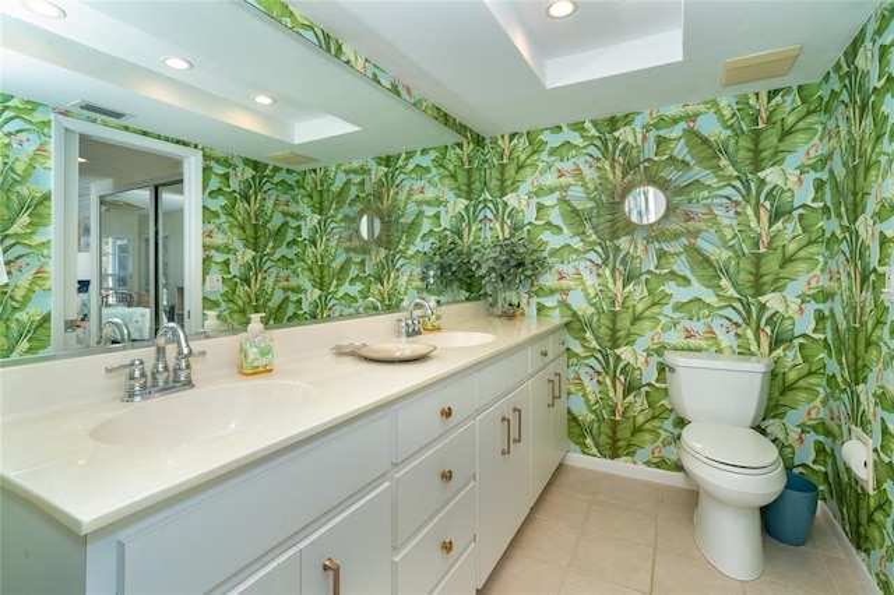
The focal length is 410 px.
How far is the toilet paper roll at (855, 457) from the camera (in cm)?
151.7
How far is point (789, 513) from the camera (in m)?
1.824
